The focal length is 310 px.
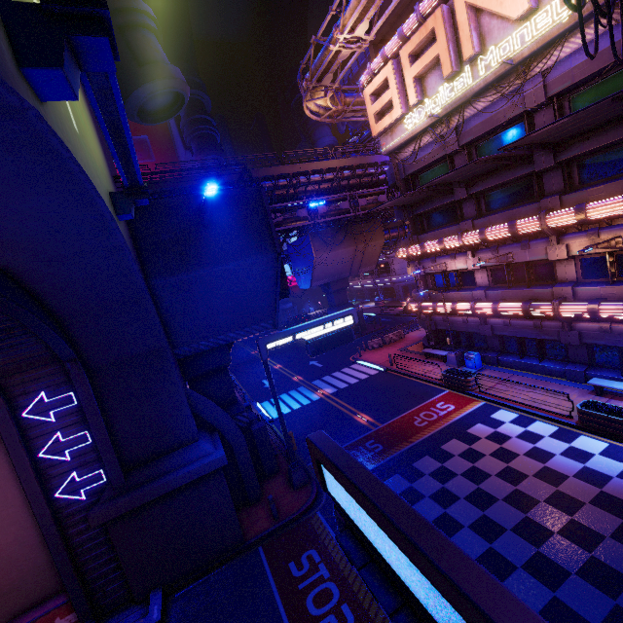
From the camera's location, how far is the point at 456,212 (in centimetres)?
2191

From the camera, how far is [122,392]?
427 inches

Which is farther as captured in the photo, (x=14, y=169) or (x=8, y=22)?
(x=14, y=169)

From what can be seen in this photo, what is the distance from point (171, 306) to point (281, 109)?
2982 inches

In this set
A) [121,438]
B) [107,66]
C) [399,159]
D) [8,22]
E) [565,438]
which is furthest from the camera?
[399,159]

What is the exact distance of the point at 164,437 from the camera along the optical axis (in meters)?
11.4

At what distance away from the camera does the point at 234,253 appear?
12.0 metres

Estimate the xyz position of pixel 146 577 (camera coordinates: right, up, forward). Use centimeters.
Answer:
(-577, -931, 1090)

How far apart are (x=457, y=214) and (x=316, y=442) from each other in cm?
2185

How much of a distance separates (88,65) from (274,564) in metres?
14.2

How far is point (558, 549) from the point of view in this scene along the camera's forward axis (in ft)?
30.7

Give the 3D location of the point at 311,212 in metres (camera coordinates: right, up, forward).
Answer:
(-0.05, 9.99, 31.48)

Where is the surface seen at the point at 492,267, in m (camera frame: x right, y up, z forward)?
(11.87, 2.91, 20.48)

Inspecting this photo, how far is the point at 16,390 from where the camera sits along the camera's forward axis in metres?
9.62

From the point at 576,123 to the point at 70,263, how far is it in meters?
18.3

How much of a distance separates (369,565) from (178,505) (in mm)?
10220

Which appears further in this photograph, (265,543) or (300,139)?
(300,139)

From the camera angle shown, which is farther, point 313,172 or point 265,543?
point 313,172

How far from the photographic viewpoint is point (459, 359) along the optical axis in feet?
75.6

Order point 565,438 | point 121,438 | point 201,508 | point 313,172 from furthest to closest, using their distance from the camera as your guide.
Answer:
point 313,172 > point 565,438 > point 201,508 > point 121,438

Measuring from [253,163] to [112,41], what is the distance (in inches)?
3334

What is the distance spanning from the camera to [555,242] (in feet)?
52.9

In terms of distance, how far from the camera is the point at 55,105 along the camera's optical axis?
398 centimetres
